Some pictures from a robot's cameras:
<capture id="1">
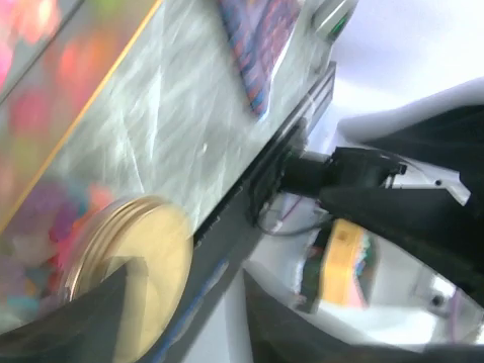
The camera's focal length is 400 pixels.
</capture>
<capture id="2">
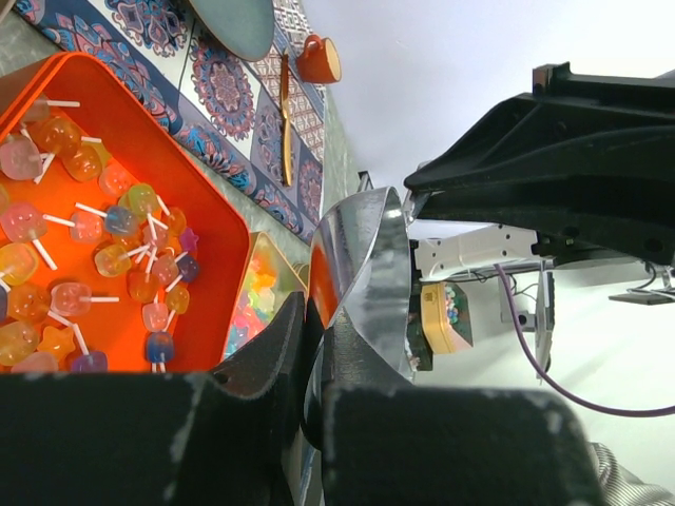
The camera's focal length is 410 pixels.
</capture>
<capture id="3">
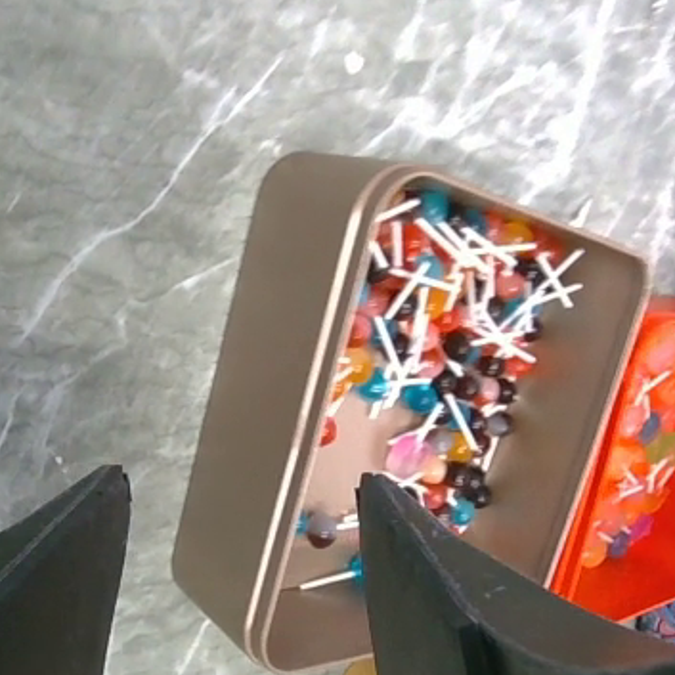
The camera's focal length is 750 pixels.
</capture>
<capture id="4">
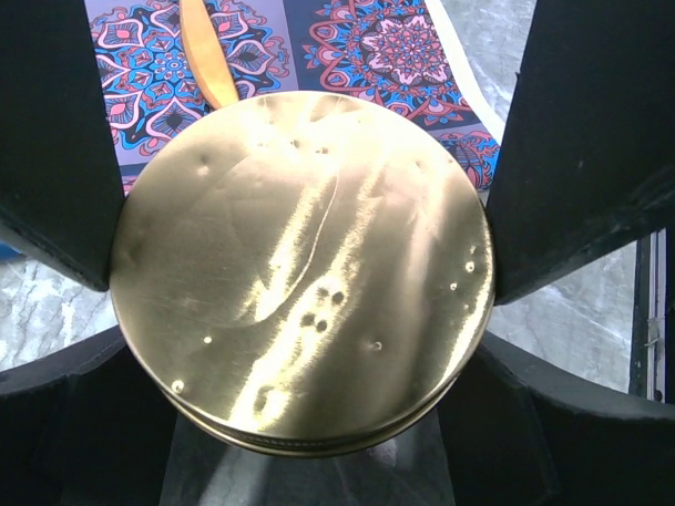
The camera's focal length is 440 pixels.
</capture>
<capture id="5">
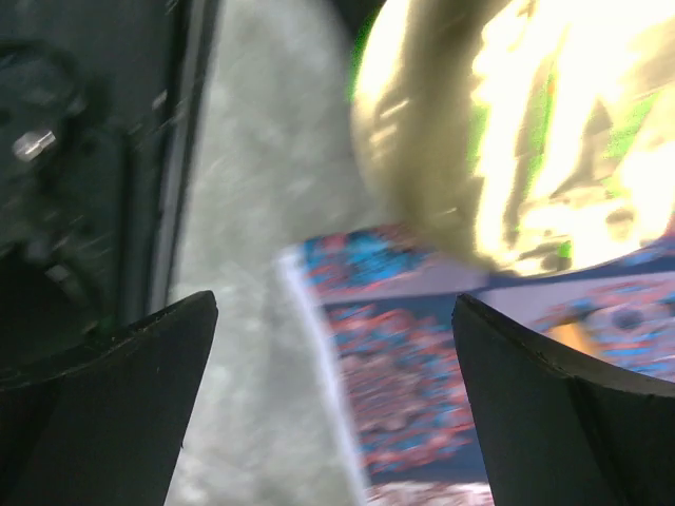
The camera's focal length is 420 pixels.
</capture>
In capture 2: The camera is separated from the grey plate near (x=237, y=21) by 45.8 centimeters.
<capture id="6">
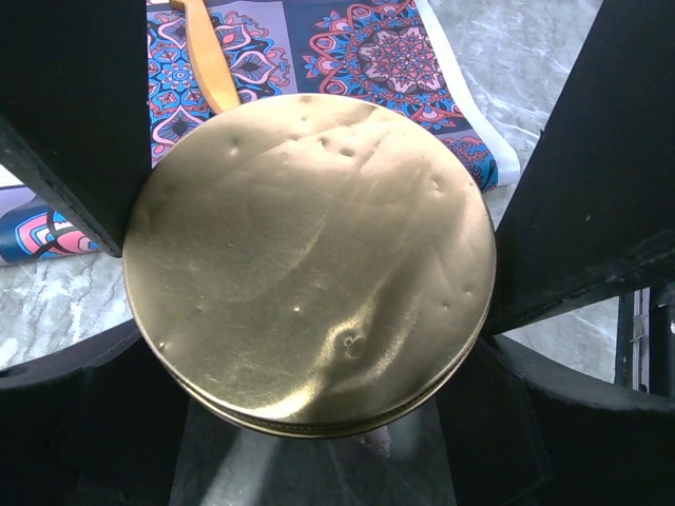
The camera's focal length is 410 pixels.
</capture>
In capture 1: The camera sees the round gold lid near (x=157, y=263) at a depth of 18.8 centimeters.
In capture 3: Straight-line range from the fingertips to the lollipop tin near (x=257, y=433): 11.1 centimeters.
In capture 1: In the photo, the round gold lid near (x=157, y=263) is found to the left of the gripper.
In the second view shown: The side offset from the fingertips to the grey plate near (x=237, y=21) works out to 11.0 centimeters to the left.
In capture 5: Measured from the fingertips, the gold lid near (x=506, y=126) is 8.4 centimeters away.
